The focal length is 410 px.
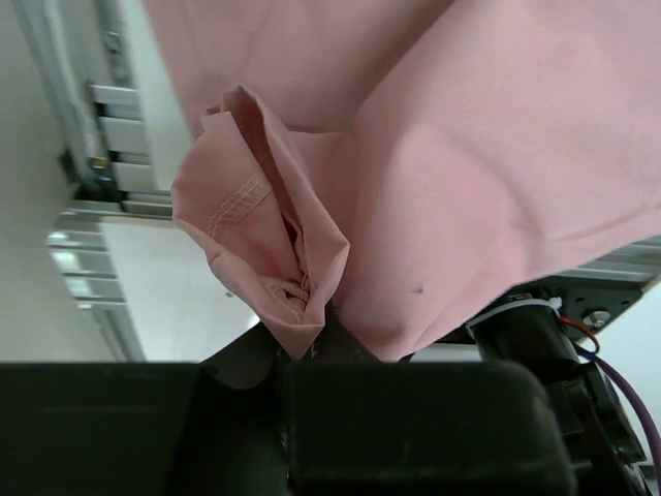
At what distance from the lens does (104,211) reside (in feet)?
0.843

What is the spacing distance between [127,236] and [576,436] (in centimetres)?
28.1

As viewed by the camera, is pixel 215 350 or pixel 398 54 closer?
pixel 398 54

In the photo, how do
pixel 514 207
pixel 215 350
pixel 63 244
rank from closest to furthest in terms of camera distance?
pixel 514 207 < pixel 63 244 < pixel 215 350

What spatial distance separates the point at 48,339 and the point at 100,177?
0.110 meters

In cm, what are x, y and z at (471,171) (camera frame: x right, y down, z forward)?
(6.6, -3.7, 18.1)

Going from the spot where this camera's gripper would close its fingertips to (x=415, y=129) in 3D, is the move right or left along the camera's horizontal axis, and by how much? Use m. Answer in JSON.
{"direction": "right", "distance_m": 0.042}

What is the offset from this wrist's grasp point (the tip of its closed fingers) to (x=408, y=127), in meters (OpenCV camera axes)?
(0.039, -0.069, 0.015)

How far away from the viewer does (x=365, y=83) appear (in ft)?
0.614

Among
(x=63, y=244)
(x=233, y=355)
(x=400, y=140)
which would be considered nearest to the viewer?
(x=233, y=355)

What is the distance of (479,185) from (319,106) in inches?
3.33

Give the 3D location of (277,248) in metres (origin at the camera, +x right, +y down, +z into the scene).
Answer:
(-0.016, -0.002, 0.138)

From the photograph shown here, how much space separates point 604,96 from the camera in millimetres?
172

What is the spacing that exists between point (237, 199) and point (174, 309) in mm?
194

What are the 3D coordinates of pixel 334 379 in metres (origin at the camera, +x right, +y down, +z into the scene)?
(0.001, 0.010, 0.032)

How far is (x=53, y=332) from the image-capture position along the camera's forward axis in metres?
0.261

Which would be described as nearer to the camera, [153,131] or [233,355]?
[233,355]

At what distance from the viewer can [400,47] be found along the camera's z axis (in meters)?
0.175

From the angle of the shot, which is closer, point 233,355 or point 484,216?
point 233,355

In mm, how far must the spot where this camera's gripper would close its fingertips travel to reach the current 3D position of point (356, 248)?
36

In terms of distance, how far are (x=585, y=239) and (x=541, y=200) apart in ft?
0.139

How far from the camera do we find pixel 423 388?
32mm

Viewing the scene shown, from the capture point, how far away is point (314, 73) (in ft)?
0.597

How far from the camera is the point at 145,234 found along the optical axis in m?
0.249

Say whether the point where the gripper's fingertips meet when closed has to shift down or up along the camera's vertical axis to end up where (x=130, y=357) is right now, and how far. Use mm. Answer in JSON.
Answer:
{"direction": "down", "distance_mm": 75}

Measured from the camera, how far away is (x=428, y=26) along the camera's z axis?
16.8 cm

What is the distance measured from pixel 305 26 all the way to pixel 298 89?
0.090 feet
